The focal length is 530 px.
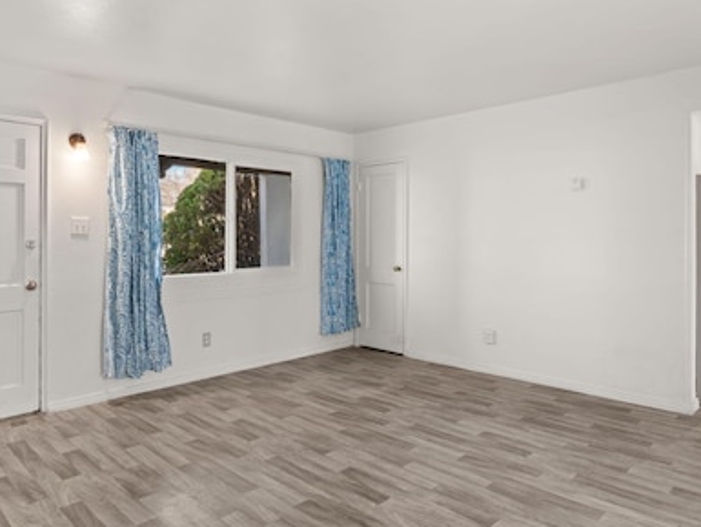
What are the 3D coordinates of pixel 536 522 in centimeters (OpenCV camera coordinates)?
(87, 122, 269)

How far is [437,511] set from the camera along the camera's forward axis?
275 cm

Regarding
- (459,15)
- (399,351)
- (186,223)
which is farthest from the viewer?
(399,351)

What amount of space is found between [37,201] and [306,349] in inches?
129

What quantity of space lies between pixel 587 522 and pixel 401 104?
375cm

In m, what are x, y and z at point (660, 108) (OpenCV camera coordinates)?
(2.41, -1.23, 4.38)

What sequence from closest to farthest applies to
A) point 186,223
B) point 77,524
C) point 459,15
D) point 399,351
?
point 77,524, point 459,15, point 186,223, point 399,351

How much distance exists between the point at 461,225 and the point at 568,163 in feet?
3.92

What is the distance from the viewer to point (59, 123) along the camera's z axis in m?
3.95

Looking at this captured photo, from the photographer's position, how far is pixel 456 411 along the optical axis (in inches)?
169

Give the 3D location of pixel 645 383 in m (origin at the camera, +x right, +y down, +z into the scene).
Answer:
(2.34, 0.95, 4.56)

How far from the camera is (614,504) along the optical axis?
9.51 ft

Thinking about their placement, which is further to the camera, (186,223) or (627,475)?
(186,223)

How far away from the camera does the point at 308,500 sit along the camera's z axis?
9.21ft

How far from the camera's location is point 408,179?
606 centimetres

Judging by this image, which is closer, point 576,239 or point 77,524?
point 77,524

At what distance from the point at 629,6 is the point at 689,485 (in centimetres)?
264

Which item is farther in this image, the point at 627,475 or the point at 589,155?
the point at 589,155

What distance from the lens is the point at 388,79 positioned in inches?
169

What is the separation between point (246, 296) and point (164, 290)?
0.95 m

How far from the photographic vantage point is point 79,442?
11.3 ft

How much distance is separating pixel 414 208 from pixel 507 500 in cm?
363

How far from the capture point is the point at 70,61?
361cm
